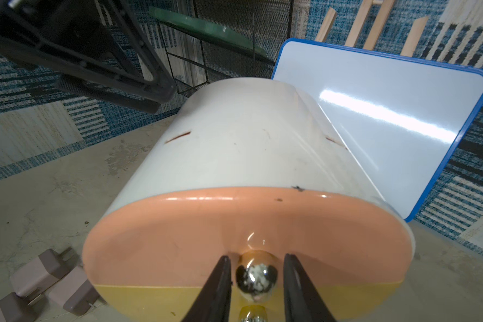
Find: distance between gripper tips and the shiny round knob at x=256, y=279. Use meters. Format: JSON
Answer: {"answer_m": 0.006}
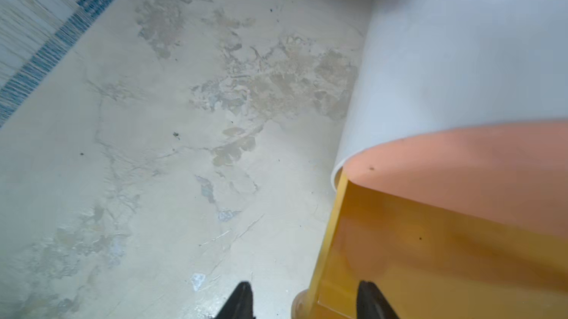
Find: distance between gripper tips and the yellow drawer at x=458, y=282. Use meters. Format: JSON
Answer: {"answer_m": 0.123}
